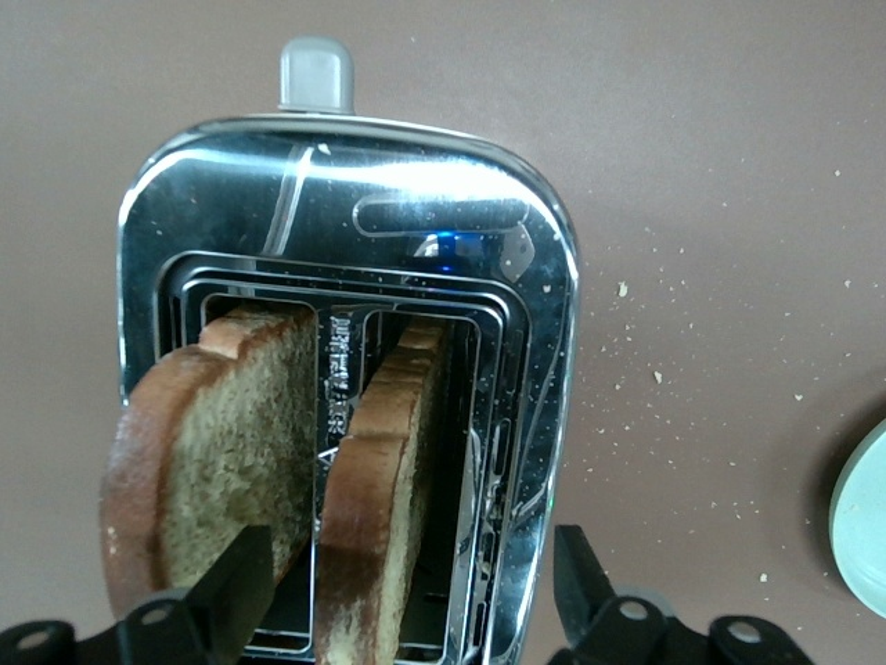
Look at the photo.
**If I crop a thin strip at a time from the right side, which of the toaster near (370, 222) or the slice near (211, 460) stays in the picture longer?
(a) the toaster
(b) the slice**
(b) the slice

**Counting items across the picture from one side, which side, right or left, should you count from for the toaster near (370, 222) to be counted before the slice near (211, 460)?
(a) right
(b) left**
(a) right

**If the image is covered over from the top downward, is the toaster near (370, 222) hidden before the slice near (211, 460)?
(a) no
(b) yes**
(b) yes

